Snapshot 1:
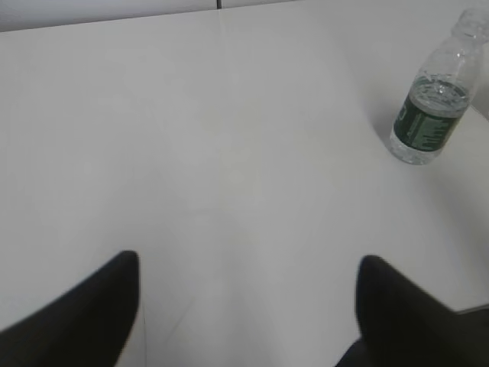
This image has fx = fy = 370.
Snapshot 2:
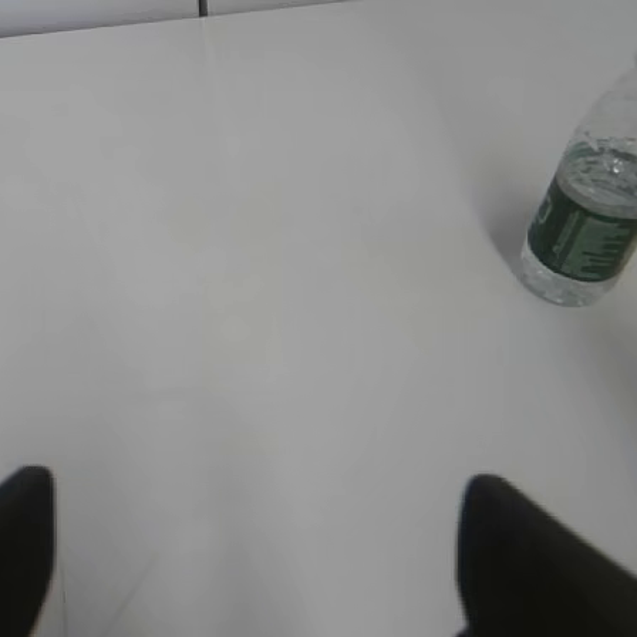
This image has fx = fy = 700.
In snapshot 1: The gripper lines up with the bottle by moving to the right.
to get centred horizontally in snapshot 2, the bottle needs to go left.
